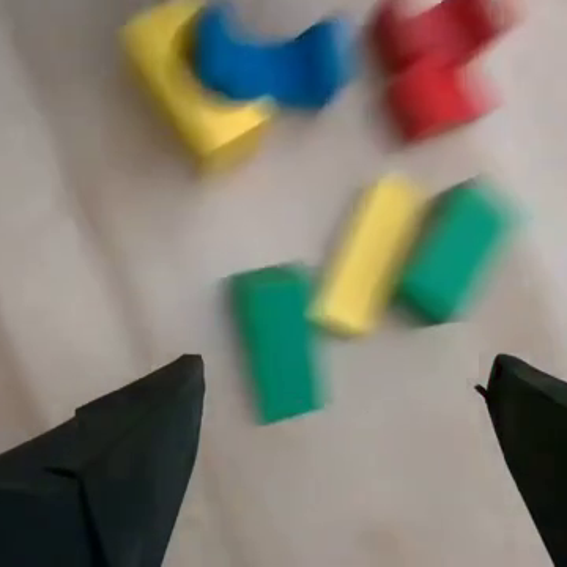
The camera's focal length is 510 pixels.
<question>Shifting the yellow bar @ x=359, y=281 which way, right or left in the camera view, would widen the horizontal gap between it and the green block @ x=273, y=289?</question>
<answer>Right</answer>
<question>In this photo, which edge of the red block @ x=440, y=100 faces toward the green block @ x=273, y=289: right or left?</question>
<answer>Left</answer>
<question>In a top-to-bottom list of what's in the photo, would the yellow bar @ x=359, y=281 be placed after the red block @ x=440, y=100?</question>
<answer>Yes</answer>
